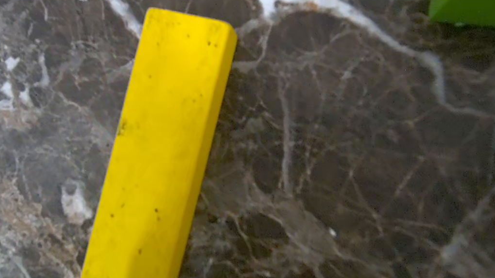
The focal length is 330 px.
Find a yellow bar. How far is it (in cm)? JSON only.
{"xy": [182, 61], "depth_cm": 10.2}
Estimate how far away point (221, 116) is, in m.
0.113
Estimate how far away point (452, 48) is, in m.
0.095
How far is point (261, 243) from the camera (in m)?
0.107
